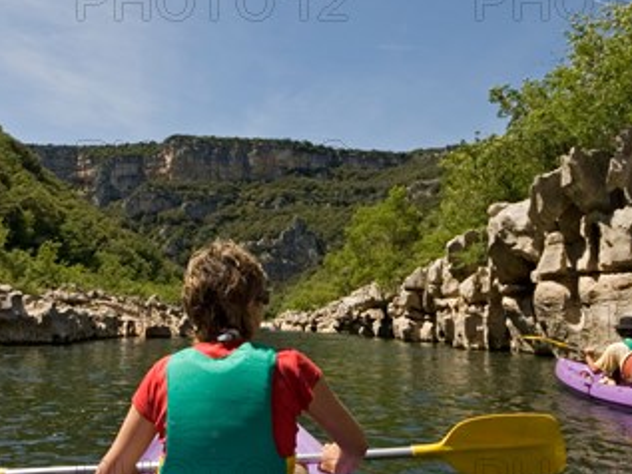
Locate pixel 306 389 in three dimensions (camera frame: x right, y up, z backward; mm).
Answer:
(-45, -610, -2743)

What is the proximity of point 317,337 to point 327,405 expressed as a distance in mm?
43230

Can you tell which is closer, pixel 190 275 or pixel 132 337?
pixel 190 275

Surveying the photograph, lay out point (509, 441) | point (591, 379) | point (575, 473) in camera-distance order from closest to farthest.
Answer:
point (509, 441), point (575, 473), point (591, 379)

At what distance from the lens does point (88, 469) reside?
423cm

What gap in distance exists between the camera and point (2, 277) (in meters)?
39.5

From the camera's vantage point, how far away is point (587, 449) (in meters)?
8.05

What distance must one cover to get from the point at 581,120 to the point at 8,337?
2534 centimetres

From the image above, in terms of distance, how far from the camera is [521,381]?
51.6ft

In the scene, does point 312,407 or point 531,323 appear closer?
point 312,407

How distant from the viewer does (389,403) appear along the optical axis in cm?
1230

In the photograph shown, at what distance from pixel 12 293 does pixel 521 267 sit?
21145mm

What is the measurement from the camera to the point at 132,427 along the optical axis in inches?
111

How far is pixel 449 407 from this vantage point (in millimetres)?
11771

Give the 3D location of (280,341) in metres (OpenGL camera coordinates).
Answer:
(-2.11, -5.95, -38.82)

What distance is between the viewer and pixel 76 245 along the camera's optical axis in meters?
77.5

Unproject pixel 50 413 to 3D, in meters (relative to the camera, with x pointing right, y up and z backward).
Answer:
(-4.11, -2.73, -10.32)

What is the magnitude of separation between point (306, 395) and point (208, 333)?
501 mm

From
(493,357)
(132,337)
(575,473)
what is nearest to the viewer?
(575,473)

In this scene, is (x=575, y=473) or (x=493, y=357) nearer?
(x=575, y=473)

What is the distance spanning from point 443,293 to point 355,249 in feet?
110

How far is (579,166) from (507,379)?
8.09 metres

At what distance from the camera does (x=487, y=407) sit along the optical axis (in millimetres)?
11622
